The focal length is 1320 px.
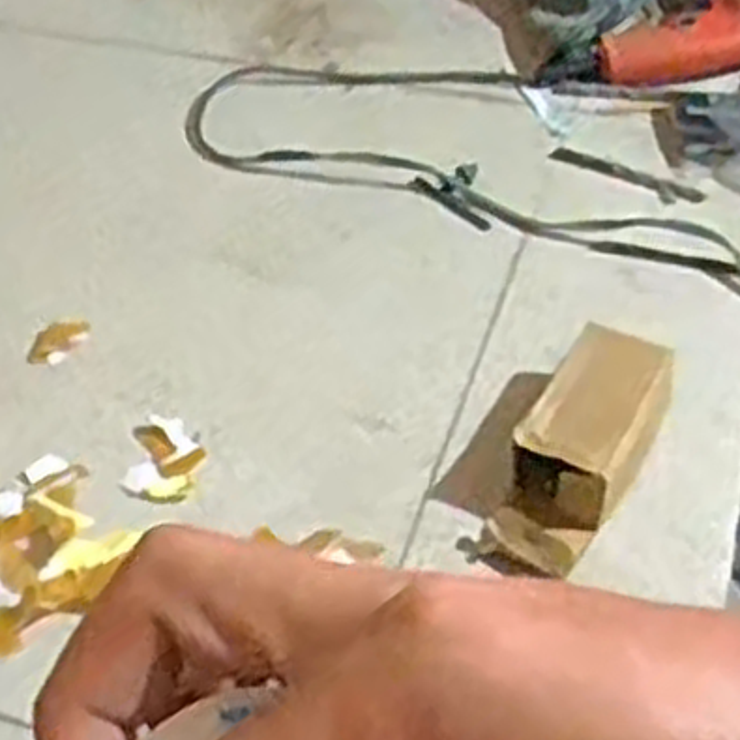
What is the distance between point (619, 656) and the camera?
0.596 ft

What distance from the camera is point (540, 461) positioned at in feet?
2.345

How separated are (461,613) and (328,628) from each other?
0.097ft

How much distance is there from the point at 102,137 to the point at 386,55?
24.6 cm

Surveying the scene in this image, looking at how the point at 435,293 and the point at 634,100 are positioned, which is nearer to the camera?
the point at 435,293

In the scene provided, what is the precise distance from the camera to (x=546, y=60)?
3.422 ft

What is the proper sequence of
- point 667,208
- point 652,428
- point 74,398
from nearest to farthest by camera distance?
point 652,428, point 74,398, point 667,208

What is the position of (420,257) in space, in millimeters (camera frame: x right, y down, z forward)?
(34, -77, 897)

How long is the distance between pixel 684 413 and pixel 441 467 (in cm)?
14.3

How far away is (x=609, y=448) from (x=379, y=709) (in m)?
0.556

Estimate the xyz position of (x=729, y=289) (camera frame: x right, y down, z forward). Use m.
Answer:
(0.230, -0.052, 0.847)

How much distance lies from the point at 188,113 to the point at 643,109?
0.349 metres

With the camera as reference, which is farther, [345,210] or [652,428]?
[345,210]

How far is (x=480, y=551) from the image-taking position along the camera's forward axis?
72.5 centimetres

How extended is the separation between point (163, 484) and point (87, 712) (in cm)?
55.6

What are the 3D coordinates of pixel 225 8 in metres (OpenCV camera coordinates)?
(-0.128, -0.321, 1.152)

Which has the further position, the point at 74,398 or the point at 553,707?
the point at 74,398

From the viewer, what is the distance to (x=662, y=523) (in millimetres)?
720

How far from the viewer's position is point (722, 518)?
0.743 meters

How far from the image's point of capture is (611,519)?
71.3cm

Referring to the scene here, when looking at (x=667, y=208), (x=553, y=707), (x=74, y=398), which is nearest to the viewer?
(x=553, y=707)

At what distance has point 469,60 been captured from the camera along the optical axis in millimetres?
1065

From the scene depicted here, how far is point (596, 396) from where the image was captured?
725 mm
